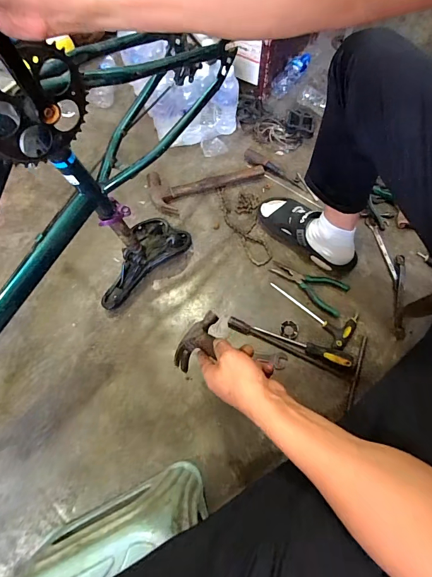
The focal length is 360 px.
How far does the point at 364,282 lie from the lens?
84.5cm

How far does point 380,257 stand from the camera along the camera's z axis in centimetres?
86.7

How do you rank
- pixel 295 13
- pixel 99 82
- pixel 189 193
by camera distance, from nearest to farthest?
pixel 295 13
pixel 99 82
pixel 189 193

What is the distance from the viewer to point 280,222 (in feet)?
2.772

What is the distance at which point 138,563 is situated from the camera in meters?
0.496

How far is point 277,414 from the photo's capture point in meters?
0.432

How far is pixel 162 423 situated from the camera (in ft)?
2.510

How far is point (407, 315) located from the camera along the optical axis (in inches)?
31.37

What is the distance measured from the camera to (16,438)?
29.87 inches

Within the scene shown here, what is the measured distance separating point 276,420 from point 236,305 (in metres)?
0.421

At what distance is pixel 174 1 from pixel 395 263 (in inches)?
31.69

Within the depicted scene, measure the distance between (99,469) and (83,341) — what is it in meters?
0.237

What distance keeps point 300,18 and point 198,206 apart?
2.263 ft

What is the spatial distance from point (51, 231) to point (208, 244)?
40.7 centimetres

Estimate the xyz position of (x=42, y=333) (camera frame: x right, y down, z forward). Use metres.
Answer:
(-0.364, 0.081, 0.823)

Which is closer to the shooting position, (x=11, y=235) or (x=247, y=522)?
(x=247, y=522)

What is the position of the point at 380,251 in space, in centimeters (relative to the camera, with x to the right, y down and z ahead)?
(42.3, -10.1, 87.3)

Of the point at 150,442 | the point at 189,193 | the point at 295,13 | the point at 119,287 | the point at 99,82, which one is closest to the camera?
the point at 295,13

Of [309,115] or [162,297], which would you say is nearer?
[162,297]

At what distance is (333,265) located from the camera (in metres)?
0.839

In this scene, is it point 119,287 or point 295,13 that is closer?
point 295,13

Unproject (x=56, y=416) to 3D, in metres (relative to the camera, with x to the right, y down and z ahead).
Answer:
(-0.300, 0.231, 0.773)

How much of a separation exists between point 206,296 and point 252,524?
47.3 centimetres
